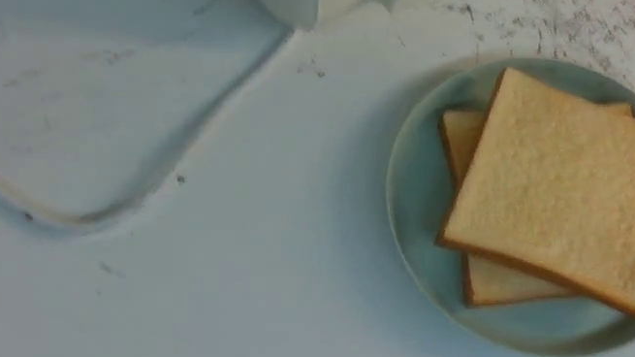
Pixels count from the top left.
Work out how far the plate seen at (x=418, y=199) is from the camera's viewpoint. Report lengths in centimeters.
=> 49.4cm
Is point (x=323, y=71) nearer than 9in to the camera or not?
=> Nope
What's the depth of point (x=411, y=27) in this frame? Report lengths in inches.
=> 21.2in
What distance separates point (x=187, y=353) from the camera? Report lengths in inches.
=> 17.9in
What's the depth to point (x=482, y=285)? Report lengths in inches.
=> 18.2in
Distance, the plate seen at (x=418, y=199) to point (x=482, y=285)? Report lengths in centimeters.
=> 6.3cm
